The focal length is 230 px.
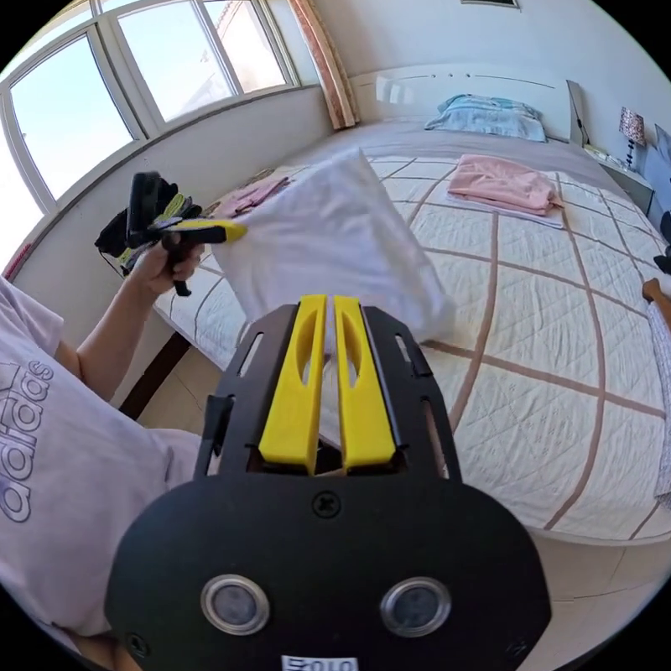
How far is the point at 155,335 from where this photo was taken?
118.9 cm

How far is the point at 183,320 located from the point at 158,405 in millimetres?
1031

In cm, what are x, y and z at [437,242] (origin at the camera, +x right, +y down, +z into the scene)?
(19.7, -17.7, 40.8)

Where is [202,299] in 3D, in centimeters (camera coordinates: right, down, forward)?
(-33.2, -8.8, 52.7)

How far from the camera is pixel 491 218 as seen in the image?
1.368ft

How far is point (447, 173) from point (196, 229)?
767 millimetres

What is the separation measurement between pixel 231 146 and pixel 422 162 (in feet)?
3.737

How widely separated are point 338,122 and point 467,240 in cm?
202.6

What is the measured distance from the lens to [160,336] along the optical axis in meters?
1.219

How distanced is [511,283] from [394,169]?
2.153 ft

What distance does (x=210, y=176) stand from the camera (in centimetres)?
105.9

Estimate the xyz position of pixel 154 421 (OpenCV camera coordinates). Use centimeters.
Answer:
(-108.3, 52.3, 111.0)

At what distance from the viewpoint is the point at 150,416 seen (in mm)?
1141

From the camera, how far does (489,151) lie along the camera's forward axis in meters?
0.721

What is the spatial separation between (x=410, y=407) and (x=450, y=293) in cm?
30.5

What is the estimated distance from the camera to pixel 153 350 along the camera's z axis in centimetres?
119.6

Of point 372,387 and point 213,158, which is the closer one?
point 372,387

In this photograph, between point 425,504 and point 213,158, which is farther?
point 213,158

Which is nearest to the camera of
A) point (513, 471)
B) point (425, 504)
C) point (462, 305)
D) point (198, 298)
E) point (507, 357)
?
point (425, 504)

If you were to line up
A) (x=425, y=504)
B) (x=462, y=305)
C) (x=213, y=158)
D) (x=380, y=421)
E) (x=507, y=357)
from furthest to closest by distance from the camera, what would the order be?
(x=213, y=158) → (x=462, y=305) → (x=507, y=357) → (x=380, y=421) → (x=425, y=504)

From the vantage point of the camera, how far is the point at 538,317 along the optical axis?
261 millimetres

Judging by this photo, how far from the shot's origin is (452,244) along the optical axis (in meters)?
0.395

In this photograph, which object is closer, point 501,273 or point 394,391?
point 394,391
